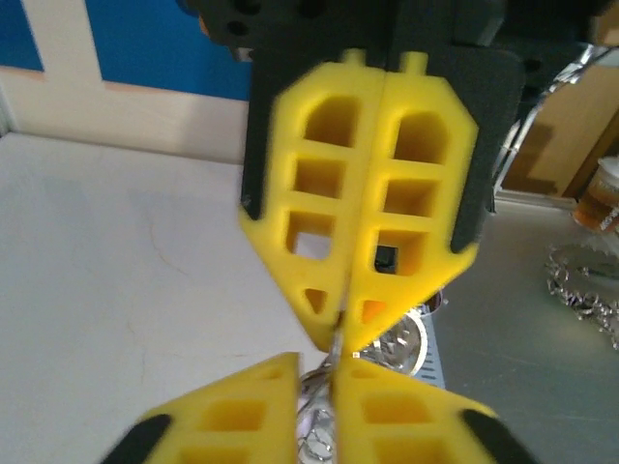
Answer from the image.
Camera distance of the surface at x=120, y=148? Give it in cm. 78.7
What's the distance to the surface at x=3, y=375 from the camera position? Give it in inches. 15.9
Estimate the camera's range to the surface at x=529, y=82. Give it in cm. 10.6
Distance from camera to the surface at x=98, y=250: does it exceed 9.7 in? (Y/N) Y
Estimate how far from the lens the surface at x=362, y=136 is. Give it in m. 0.074
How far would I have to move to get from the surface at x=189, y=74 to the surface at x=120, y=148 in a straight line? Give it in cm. 22.1
